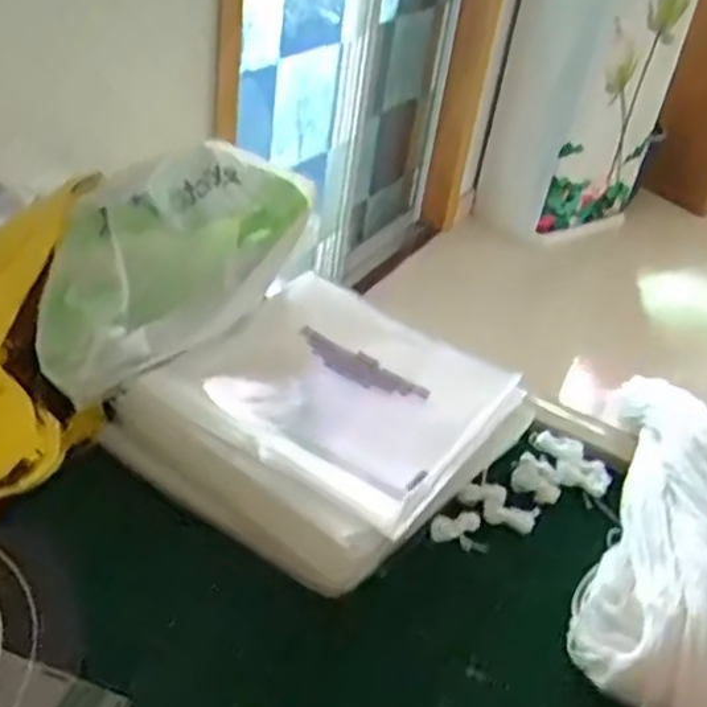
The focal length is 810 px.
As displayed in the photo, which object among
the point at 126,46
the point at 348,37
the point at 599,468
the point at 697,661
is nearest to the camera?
the point at 697,661

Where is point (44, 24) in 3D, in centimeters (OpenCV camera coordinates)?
(-52.5, -55.9, 133.9)

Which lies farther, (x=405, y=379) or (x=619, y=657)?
(x=405, y=379)

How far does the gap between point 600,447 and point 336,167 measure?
1.675m

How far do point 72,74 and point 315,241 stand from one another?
3.687ft

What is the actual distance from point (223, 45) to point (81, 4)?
0.250 m

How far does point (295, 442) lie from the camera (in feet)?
1.752

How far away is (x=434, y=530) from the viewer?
53.8 centimetres

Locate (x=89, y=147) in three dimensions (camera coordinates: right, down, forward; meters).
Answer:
(-0.505, -0.394, 1.518)

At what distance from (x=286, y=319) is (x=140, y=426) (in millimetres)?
163

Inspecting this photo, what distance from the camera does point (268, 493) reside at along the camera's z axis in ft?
1.635

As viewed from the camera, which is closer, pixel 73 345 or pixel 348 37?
pixel 73 345

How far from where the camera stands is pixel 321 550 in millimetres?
480

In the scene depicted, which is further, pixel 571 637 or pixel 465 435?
pixel 465 435

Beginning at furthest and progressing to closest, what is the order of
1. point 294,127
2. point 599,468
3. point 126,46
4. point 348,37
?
point 348,37 > point 294,127 > point 126,46 > point 599,468

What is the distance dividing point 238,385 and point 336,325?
11.1 cm

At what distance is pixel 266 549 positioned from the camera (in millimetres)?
502

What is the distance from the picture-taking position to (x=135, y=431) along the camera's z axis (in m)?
0.553

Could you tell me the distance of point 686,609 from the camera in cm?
44.7

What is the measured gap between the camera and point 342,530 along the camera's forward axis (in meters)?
0.481

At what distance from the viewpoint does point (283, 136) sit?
1.906m

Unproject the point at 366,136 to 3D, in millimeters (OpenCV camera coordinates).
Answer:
(40, -659, 2447)

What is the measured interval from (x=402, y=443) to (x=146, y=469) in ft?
0.574
